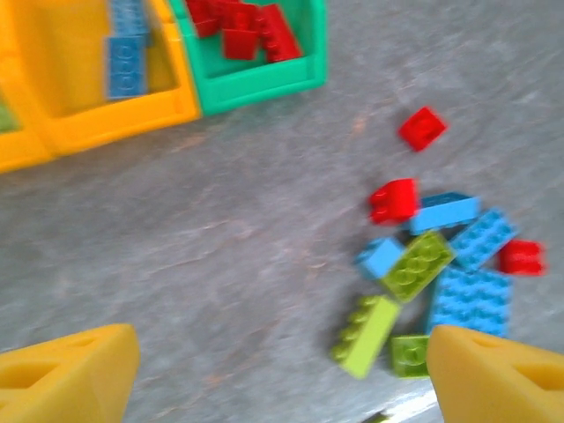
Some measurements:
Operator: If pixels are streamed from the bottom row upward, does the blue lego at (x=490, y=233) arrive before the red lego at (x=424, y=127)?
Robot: yes
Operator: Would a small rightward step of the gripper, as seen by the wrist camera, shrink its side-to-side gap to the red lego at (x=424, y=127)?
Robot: yes
